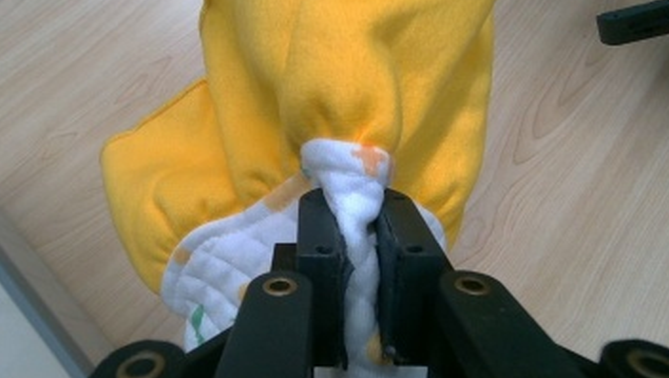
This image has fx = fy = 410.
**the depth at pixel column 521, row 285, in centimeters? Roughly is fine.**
That's 27 cm.

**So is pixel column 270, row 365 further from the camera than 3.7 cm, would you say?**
Yes.

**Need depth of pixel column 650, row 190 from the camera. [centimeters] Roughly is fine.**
Depth: 29 cm.

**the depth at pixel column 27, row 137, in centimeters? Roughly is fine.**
It's roughly 31 cm from the lens.

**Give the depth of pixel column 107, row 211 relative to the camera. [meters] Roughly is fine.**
The camera is 0.28 m from pixel column 107, row 211.

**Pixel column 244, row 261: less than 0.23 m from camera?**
Yes.

